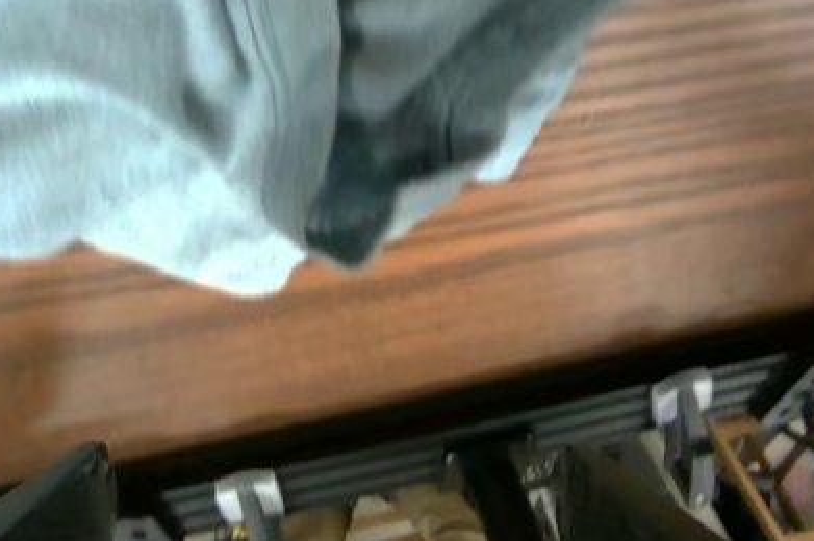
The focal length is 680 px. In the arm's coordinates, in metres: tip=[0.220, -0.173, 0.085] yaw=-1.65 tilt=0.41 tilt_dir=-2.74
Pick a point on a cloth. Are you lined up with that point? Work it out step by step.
Cloth: pixel (190, 65)
Going straight down, the gripper lands at: (259, 87)
Offset right in the picture ≈ -0.015 m
Offset up in the picture ≈ 0.008 m
Picture right, in the arm's axes = (cos(yaw), sin(yaw)) = (cos(-1.65), sin(-1.65)) = (-0.079, -0.997)
Picture up, in the arm's axes = (-sin(yaw), cos(yaw)) = (0.997, -0.079)
Move = offset right * picture right + offset up * picture up = -0.015 * (-0.079, -0.997) + 0.008 * (0.997, -0.079) = (0.009, 0.014) m
Target = tip + move = (0.220, -0.173) + (0.009, 0.014) = (0.229, -0.159) m
Length of the move = sqrt(0.009^2 + 0.014^2) = 0.017 m
Lined up (within 0.02 m)? 0.017 < 0.02, so yes
